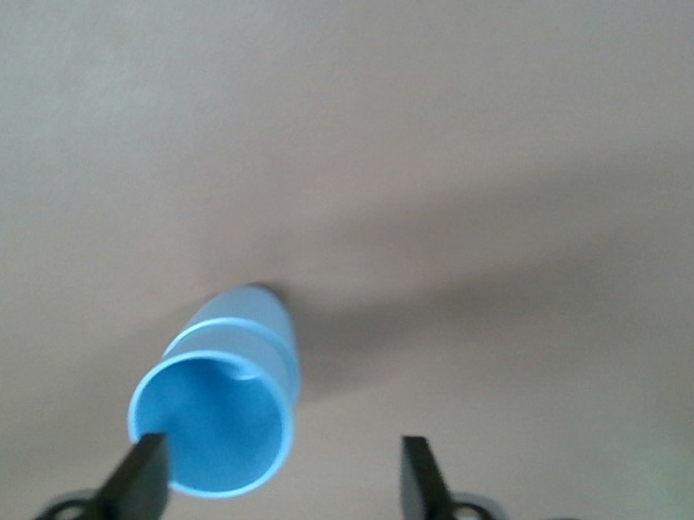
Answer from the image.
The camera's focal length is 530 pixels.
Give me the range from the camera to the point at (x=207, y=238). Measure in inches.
14.7 in
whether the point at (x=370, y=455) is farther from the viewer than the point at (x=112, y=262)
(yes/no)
yes
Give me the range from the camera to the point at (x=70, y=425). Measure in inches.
15.8 in
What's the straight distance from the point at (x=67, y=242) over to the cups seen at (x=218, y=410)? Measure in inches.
6.5 in
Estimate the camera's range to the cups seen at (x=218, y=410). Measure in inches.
12.6 in
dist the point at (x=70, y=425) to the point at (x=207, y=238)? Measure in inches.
7.5 in
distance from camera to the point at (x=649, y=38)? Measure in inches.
14.2 in
